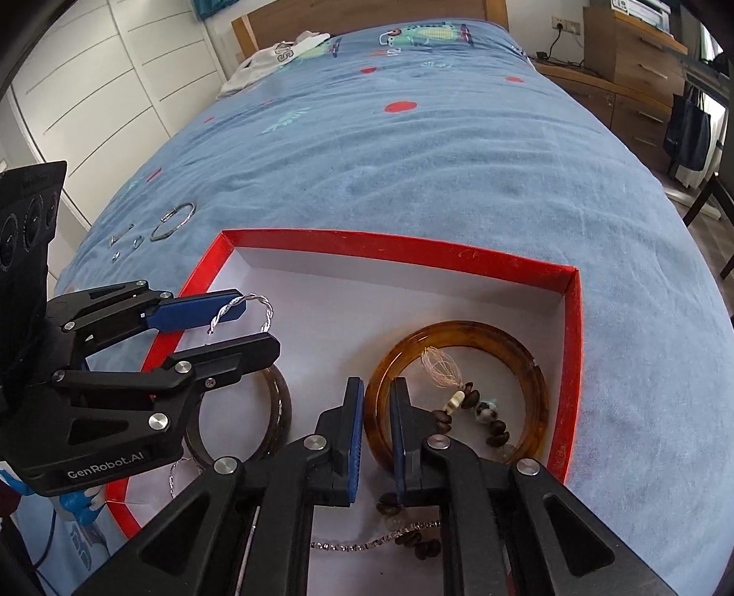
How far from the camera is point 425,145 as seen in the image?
0.24 m

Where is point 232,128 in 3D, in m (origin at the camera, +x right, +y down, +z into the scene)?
(-0.278, -0.352, 0.477)

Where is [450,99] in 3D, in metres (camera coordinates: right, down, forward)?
(0.113, -0.278, 0.323)

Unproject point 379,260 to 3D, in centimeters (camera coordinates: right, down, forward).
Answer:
(0.6, -1.8, 13.8)

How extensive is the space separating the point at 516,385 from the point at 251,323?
0.487ft

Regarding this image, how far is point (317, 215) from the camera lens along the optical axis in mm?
209

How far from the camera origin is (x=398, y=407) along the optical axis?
0.310 ft

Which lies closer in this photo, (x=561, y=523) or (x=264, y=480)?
(x=561, y=523)

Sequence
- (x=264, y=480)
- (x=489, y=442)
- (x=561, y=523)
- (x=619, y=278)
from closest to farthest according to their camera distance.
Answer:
(x=561, y=523) < (x=264, y=480) < (x=489, y=442) < (x=619, y=278)

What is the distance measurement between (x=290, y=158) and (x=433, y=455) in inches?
12.43

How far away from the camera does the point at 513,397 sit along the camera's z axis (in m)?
0.10

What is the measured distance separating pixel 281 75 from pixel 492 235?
1.20 m

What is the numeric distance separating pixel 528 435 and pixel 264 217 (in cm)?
23.6

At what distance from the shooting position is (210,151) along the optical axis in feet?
1.36

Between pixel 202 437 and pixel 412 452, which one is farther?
pixel 202 437

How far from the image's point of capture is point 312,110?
40.8cm

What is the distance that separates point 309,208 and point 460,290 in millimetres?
141

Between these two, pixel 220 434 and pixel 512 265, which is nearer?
pixel 512 265

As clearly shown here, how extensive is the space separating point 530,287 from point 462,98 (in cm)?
36.1

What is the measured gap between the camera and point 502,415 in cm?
10.0

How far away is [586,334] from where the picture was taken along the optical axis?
10.9 cm

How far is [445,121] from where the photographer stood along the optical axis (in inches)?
10.52

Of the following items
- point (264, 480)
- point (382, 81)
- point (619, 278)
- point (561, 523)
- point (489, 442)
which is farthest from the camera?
point (382, 81)
